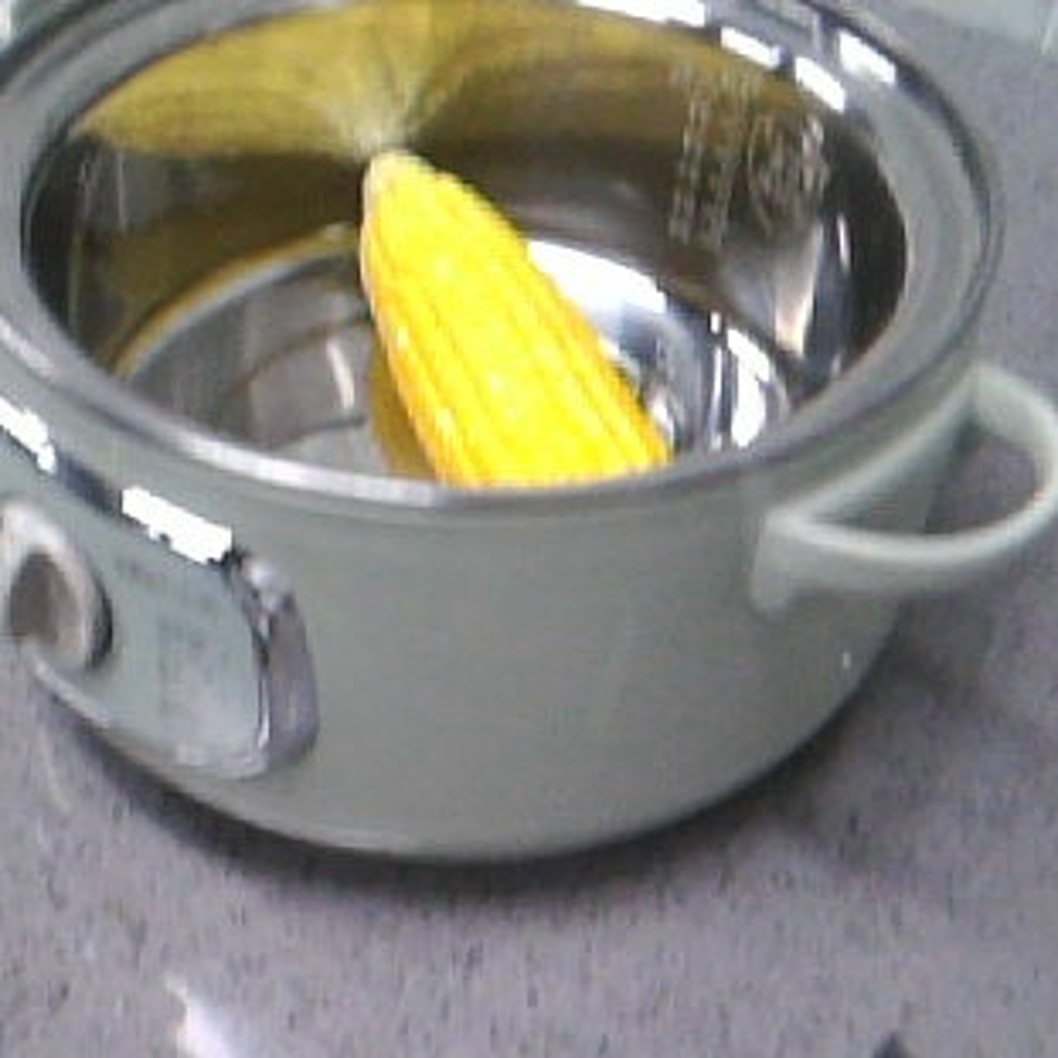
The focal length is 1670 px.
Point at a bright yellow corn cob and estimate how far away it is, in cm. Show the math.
Pixel: (511, 392)
Edges: (396, 385), (555, 286)
Apparent size = sqrt((555 - 396)^2 + (385 - 286)^2) = 187 px
True size ≈ 4.6 cm
Distance = focal length * true size / apparent size = 1670 * 4.6 / 187 = 41.1 cm
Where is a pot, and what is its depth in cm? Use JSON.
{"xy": [362, 654], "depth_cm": 33.8}
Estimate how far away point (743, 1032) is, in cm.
39.5
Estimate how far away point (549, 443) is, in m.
0.381
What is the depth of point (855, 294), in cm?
41.3
